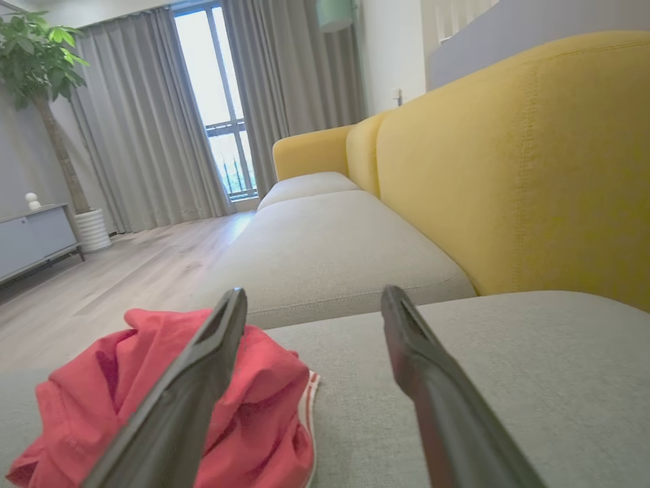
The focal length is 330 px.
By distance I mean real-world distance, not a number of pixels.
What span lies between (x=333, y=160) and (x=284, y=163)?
40.1cm

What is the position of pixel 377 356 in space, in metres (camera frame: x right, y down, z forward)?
(0.052, 0.112, 0.326)

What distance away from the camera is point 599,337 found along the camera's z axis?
0.32 meters

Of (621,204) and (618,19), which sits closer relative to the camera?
(621,204)

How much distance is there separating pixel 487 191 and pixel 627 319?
0.28 meters

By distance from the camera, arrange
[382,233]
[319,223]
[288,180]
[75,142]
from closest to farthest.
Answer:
[382,233] < [319,223] < [288,180] < [75,142]

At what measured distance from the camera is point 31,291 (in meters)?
2.10

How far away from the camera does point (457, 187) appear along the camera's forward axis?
2.211ft

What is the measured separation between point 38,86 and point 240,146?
177.3 centimetres

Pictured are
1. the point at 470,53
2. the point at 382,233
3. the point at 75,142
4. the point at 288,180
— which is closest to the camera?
the point at 382,233

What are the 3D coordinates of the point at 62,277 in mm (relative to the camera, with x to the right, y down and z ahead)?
(-1914, 240, 2304)

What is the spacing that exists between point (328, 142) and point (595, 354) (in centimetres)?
255.5

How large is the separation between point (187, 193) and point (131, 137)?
2.563ft

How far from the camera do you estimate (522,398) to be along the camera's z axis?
0.25 metres

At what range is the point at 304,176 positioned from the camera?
2.53 meters

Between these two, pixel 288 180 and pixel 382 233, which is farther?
pixel 288 180

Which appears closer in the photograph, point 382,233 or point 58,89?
point 382,233

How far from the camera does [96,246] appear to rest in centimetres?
294.4

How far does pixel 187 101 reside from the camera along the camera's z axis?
340.9cm

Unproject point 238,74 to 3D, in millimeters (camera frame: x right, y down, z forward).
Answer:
(-855, -1664, 3375)

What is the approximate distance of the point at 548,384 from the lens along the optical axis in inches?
10.42

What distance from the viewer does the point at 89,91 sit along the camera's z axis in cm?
333.3

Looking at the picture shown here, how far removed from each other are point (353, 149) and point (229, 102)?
6.558 feet
